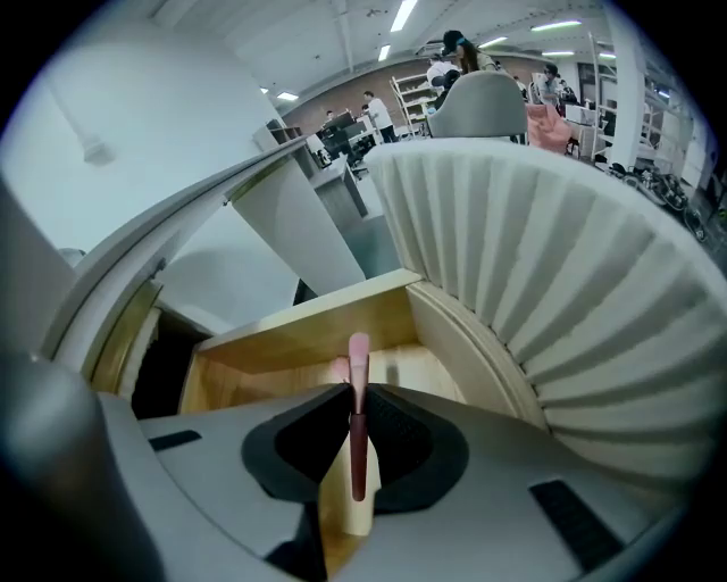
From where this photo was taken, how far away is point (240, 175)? Roughly 21.6cm
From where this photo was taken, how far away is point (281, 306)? Roughly 91.3cm
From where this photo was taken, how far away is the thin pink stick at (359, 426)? Roughly 8.0cm
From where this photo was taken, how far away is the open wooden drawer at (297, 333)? Roughly 13.6cm
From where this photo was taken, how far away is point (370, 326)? Roughly 13.8cm
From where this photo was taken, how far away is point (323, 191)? Roughly 121.0cm
